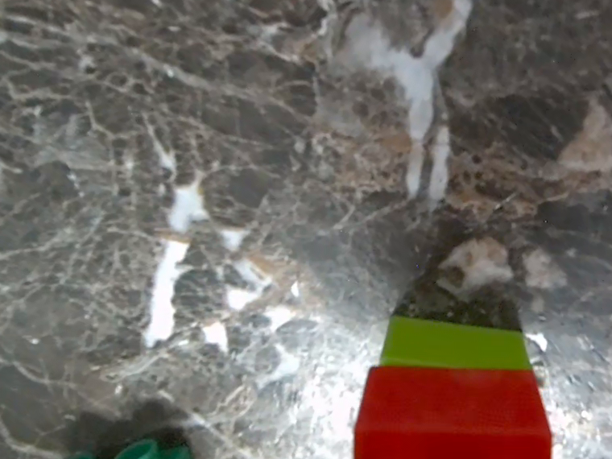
<question>Next, the distance between the spot at pixel (519,378) and the spot at pixel (515,291). Give it in m.</question>
<answer>About 0.028 m.</answer>
<question>Next, the distance between the spot at pixel (343,300) and the spot at pixel (175,95). Give it in m.</question>
<answer>About 0.056 m.</answer>
<question>Next, the distance between the spot at pixel (134,126) and the spot at pixel (233,314). Give it in m.</question>
<answer>About 0.045 m.</answer>
